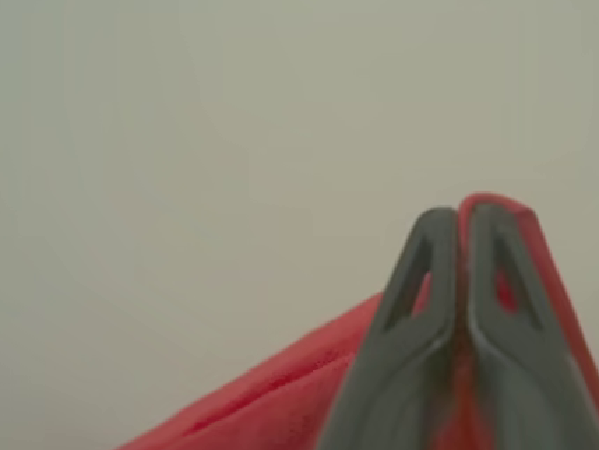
[INFO] the point at (256, 144) depth (from camera): 36.0 cm.
[INFO] the point at (247, 134) depth (from camera): 36.2 cm.
[INFO] the point at (76, 60) depth (from camera): 39.6 cm.
[INFO] the point at (370, 0) depth (from camera): 31.7 cm.
[INFO] the point at (239, 6) depth (from camera): 34.8 cm.
